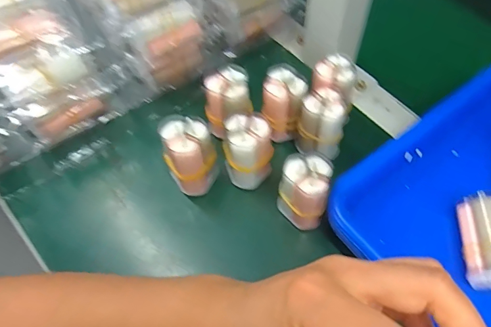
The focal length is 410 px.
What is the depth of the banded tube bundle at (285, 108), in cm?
35.5
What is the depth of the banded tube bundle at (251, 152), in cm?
32.6
